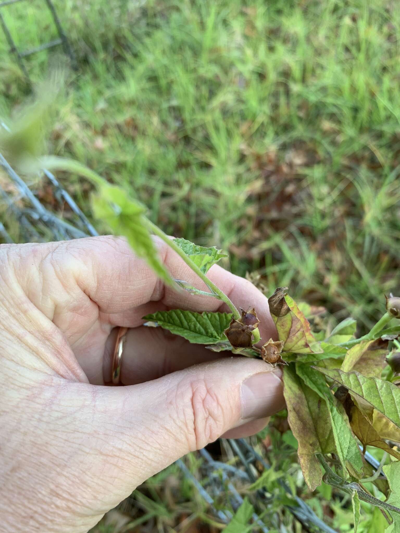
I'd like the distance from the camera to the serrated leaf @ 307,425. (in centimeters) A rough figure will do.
17 cm

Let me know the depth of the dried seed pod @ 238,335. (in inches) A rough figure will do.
7 in

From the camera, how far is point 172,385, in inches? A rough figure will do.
7 in

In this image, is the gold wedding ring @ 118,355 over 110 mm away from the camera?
yep

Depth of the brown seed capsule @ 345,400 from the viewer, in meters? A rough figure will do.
0.18 m

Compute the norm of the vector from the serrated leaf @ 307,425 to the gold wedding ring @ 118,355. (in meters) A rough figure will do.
0.08 m

